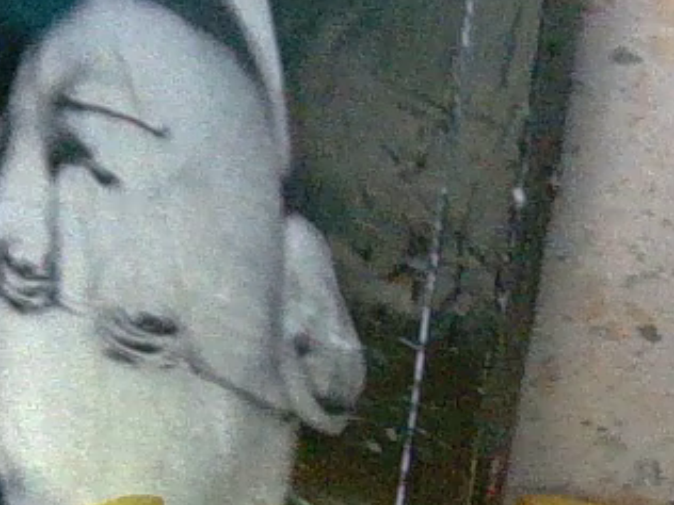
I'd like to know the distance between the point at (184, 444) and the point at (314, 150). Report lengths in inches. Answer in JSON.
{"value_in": 1.6}
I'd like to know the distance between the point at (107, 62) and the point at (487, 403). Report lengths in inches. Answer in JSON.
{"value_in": 2.2}
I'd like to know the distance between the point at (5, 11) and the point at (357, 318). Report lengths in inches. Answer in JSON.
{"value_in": 2.3}
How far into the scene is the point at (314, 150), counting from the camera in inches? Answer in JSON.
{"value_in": 3.4}
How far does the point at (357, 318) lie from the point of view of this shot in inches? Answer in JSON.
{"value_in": 3.5}
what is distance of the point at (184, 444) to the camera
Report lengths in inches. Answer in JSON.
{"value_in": 4.0}
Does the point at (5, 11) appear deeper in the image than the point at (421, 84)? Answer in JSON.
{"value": true}
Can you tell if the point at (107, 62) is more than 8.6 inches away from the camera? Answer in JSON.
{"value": false}
